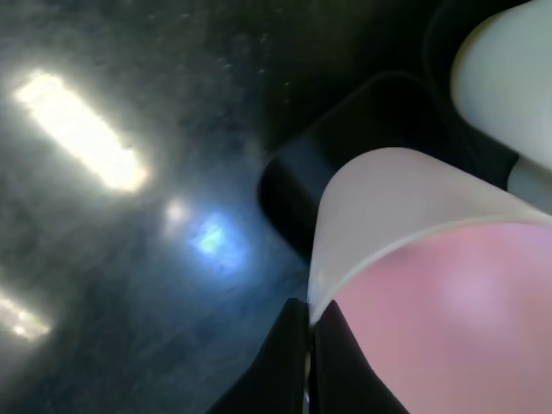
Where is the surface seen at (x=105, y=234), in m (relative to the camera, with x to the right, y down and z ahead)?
(-0.098, 0.016, 0.219)

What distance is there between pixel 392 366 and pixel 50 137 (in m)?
0.192

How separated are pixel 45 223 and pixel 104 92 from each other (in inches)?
3.16

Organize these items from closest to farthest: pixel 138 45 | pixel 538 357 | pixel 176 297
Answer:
pixel 538 357 < pixel 138 45 < pixel 176 297

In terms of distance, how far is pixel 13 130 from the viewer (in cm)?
18.8

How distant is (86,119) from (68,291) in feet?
0.342

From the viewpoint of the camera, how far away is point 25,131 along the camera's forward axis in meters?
0.189

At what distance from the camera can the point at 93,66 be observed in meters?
0.185

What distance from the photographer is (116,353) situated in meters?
0.244

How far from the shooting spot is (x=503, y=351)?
127 millimetres

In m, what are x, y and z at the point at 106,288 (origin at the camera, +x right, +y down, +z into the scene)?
(-0.103, 0.049, 0.229)

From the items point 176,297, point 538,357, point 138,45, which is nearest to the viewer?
point 538,357

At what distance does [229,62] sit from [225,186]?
68 mm

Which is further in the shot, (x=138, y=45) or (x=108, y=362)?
(x=108, y=362)

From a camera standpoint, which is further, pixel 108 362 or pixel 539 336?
pixel 108 362

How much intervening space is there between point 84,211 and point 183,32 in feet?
0.361

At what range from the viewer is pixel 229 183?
21.7 cm

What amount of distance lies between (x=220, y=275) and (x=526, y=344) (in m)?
0.167

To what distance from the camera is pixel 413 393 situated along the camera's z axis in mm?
127

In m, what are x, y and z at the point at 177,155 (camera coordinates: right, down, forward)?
(-0.054, -0.028, 0.207)

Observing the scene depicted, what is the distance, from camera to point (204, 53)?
191mm

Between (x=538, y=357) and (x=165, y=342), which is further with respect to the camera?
(x=165, y=342)

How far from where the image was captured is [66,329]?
0.762 ft
